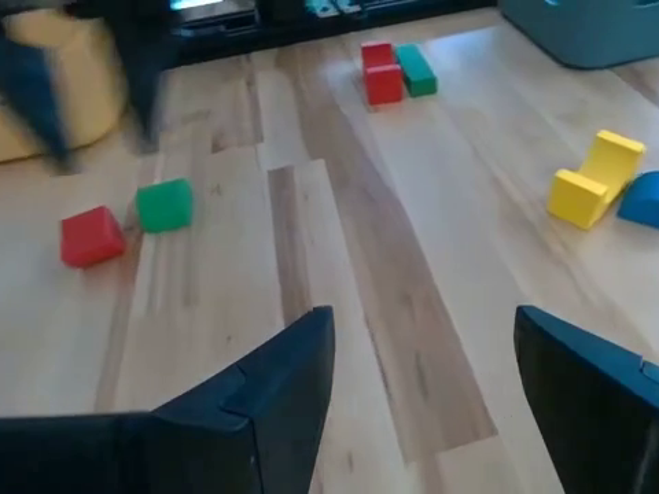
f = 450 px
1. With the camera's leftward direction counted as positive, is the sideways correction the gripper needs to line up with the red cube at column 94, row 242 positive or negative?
positive
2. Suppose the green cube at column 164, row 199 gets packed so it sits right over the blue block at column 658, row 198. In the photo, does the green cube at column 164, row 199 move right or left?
right
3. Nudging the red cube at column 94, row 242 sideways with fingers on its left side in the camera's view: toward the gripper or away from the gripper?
toward the gripper
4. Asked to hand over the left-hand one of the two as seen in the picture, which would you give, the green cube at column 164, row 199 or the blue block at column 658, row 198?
the green cube
